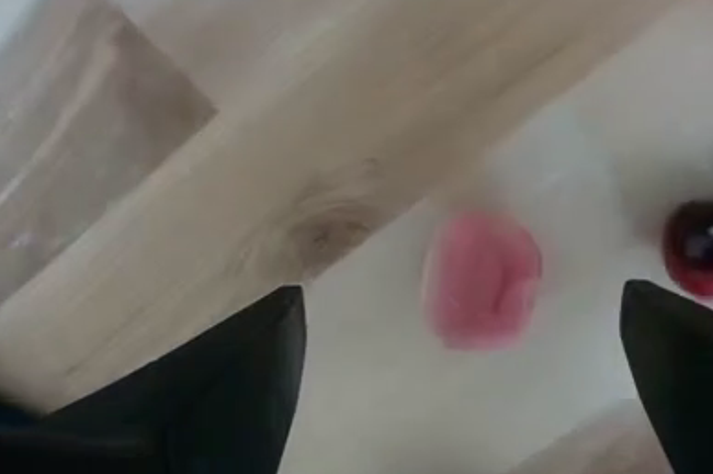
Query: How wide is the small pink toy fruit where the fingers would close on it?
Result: Roughly 2.6 cm.
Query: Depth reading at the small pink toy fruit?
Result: Roughly 13.7 cm.
